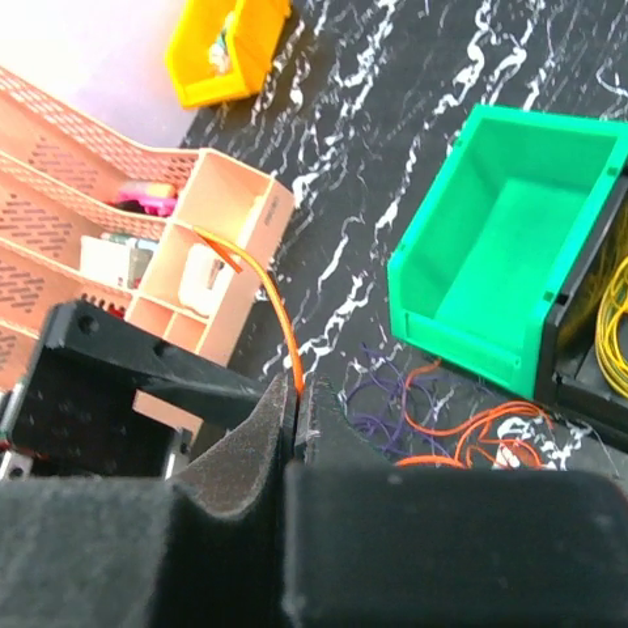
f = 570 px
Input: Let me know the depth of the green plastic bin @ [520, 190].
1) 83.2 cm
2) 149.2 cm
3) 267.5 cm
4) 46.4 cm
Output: 4) 46.4 cm
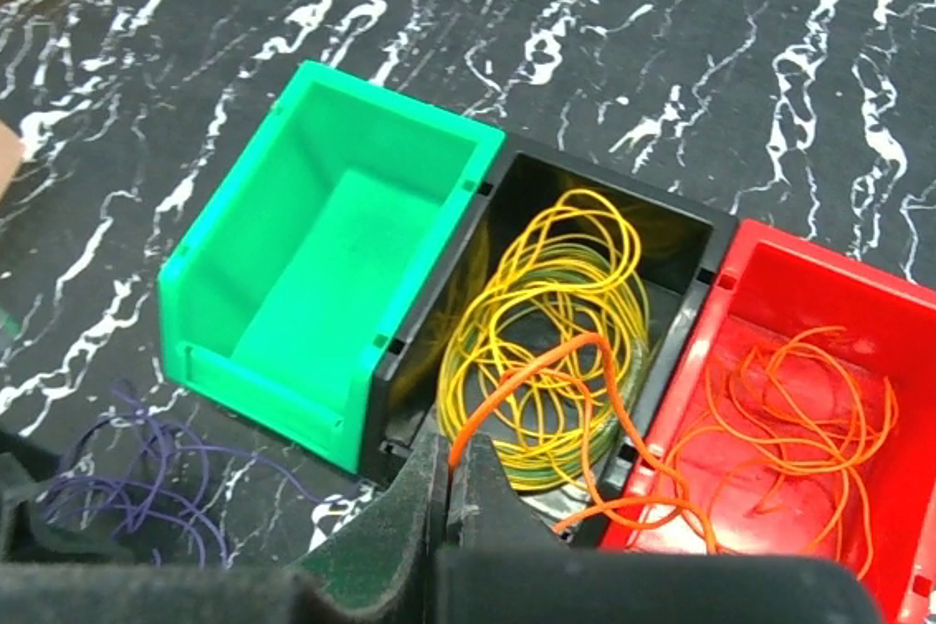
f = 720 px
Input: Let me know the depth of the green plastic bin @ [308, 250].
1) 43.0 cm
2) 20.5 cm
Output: 1) 43.0 cm
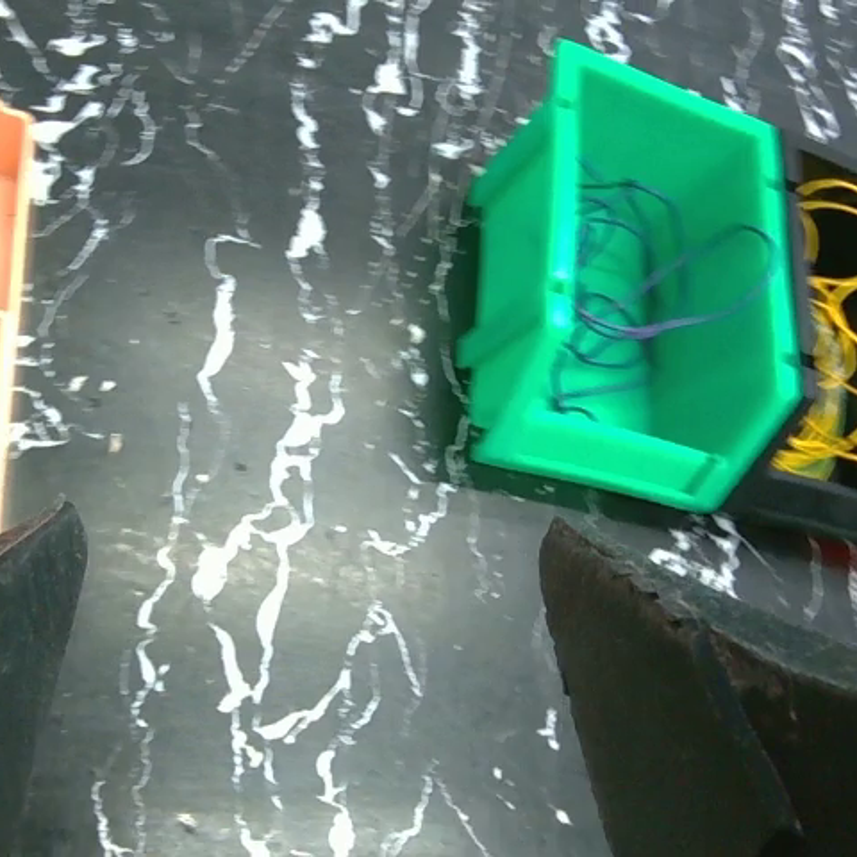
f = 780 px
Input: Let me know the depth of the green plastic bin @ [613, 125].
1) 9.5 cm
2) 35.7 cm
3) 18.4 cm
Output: 2) 35.7 cm
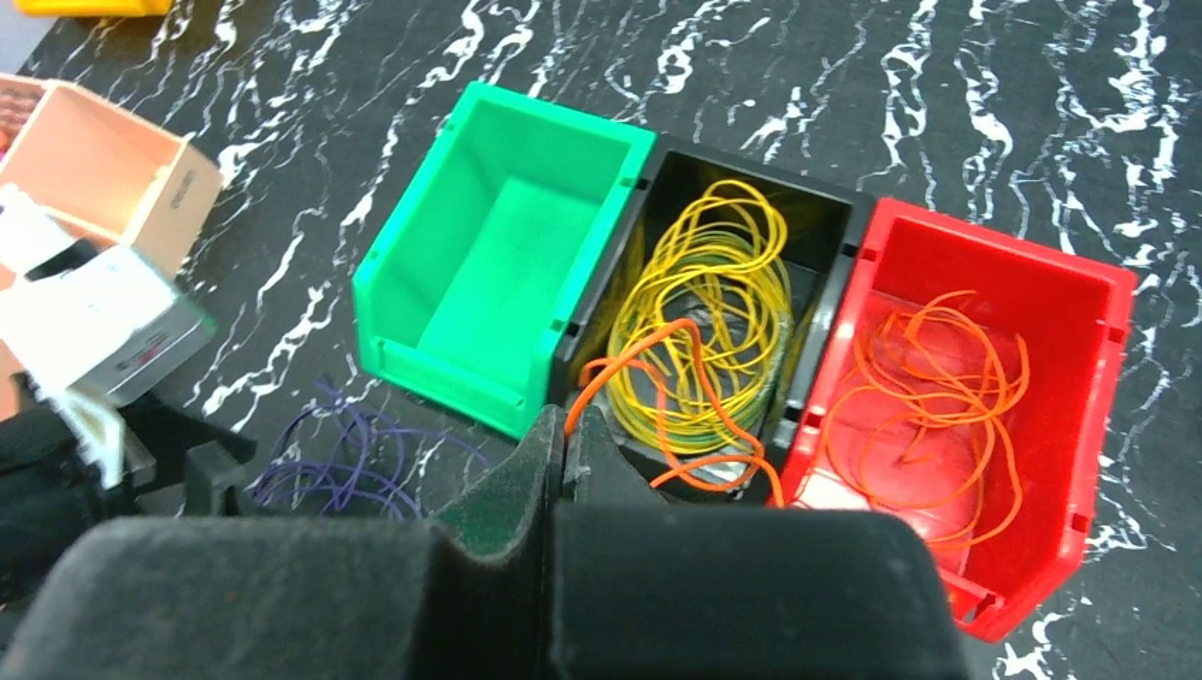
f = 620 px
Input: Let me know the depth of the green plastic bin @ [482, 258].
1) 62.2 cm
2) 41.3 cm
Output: 2) 41.3 cm
